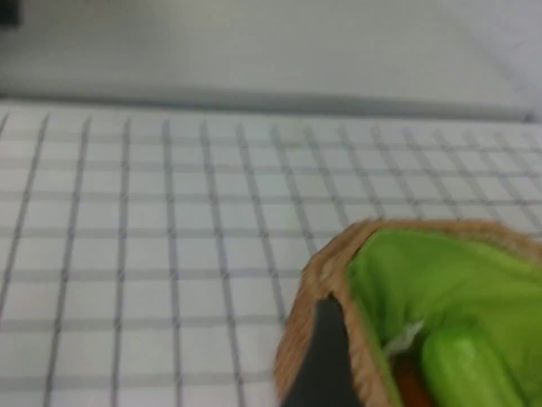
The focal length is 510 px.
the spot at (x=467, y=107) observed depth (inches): 27.5
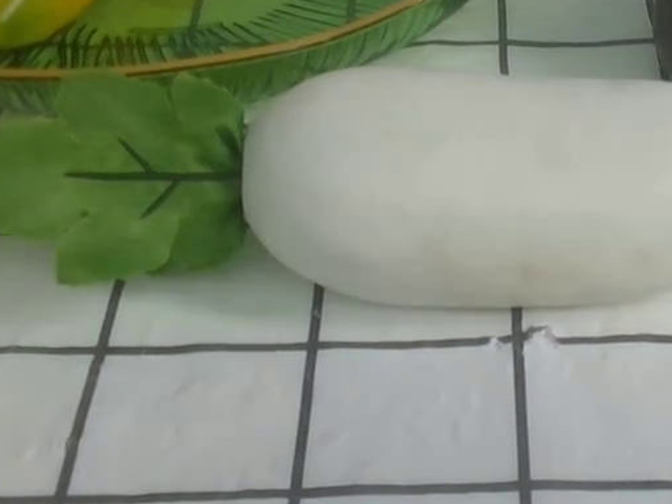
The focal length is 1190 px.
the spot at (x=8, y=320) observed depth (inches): 11.8
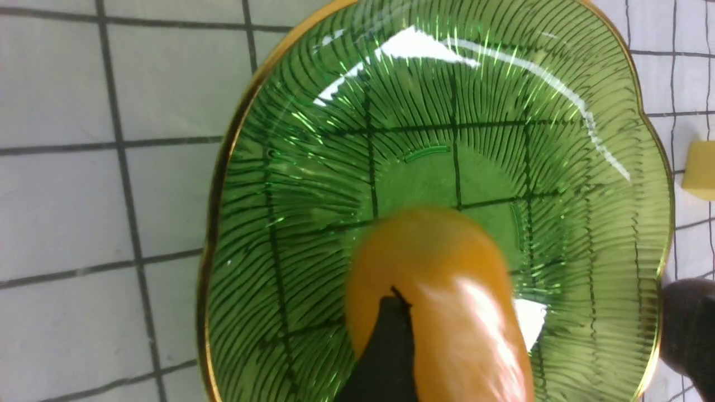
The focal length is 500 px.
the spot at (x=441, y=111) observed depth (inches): 8.7
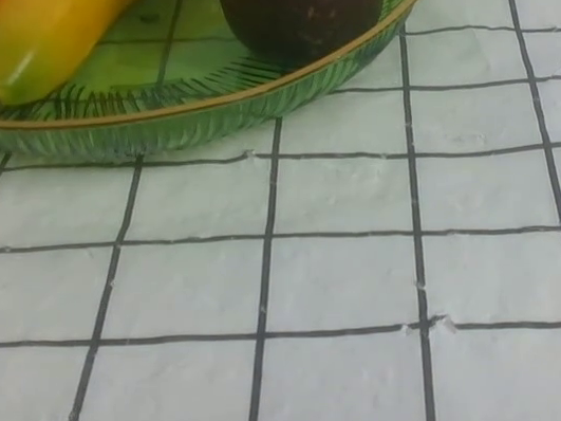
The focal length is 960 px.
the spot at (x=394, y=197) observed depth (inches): 12.7
